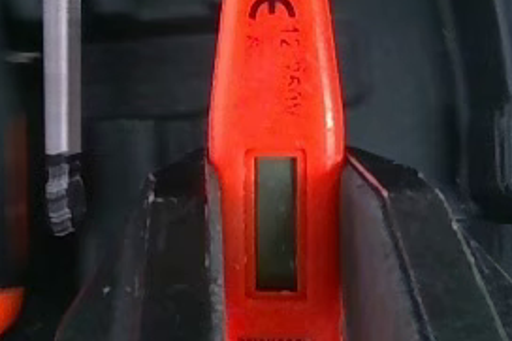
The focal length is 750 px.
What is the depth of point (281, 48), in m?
0.09
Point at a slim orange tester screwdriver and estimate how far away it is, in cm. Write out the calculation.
Location: (273, 57)
Edge pixels: (209, 120), (343, 120)
Apparent size = 343 - 209 = 134 px
Physical size ≈ 1.7 cm
Depth = focal length · physical size / apparent size = 750 · 1.7 / 134 = 9.5 cm
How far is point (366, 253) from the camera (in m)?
0.08
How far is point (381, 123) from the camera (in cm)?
15.0
